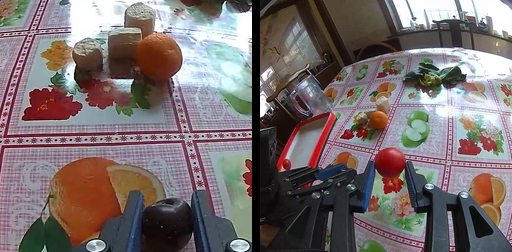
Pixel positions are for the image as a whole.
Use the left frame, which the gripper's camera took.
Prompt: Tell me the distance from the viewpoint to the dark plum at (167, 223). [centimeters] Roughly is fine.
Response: I'd estimate 10 centimeters.

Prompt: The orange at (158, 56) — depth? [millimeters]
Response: Maybe 171 millimeters.

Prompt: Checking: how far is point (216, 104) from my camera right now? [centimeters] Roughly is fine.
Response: It's roughly 18 centimeters from the lens.

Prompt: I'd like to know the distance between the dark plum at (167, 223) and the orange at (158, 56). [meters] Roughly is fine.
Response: About 0.11 meters, straight-line.

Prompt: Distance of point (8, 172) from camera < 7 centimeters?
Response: No.

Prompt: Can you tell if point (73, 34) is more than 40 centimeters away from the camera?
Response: No.

